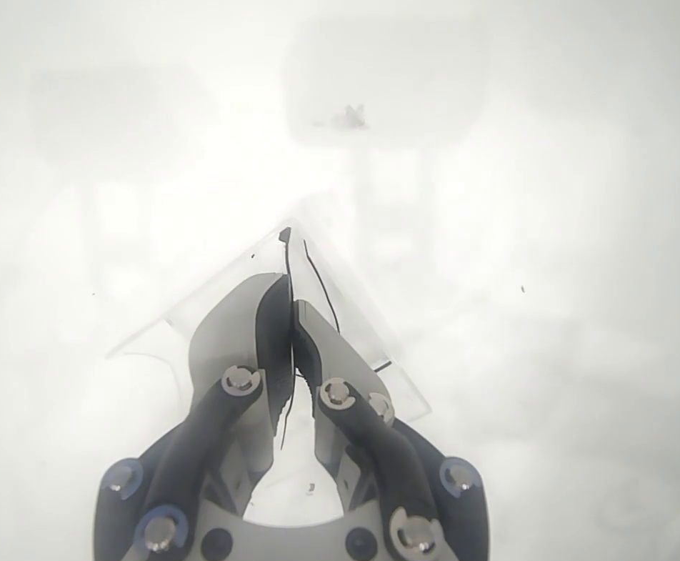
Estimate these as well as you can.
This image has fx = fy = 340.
Relative to the spot at pixel <178, 501>, the spot at pixel <390, 382> is further back by 124 mm.
Relative to the spot at pixel <41, 190>, the spot at pixel <628, 316> is further back by 36 mm.
The estimated depth of the spot at pixel <199, 197> from the camera is 144 mm.
From the lens, the spot at pixel <53, 214> is about 143 mm away.
